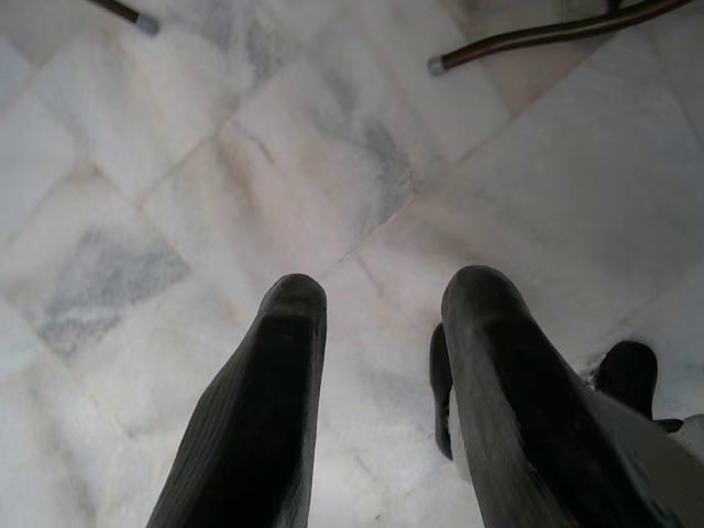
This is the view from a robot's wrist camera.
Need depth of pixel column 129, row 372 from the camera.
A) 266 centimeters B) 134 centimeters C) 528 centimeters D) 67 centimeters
D) 67 centimeters
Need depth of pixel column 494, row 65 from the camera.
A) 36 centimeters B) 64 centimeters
B) 64 centimeters
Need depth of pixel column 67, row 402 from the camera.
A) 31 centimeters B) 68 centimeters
B) 68 centimeters
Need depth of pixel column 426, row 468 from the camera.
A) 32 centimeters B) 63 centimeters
B) 63 centimeters
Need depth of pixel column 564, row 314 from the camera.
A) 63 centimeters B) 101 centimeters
A) 63 centimeters
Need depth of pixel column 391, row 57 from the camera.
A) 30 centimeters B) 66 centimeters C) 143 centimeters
B) 66 centimeters
